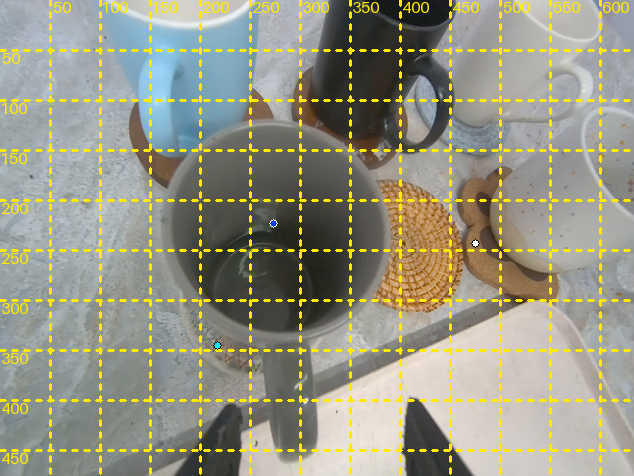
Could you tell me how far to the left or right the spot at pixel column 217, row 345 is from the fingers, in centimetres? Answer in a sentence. Taken left-right from the claw, the spot at pixel column 217, row 345 is located 6.1 centimeters left.
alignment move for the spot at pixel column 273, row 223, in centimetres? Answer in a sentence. You point straight at the spot at pixel column 273, row 223 after moving 2.5 centimeters left and 0.8 centimeters up.
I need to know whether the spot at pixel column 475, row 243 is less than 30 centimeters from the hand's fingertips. Yes
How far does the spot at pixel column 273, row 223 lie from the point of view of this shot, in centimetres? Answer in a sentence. Along the camera's viewing axis, the spot at pixel column 273, row 223 is 19.6 centimeters out.
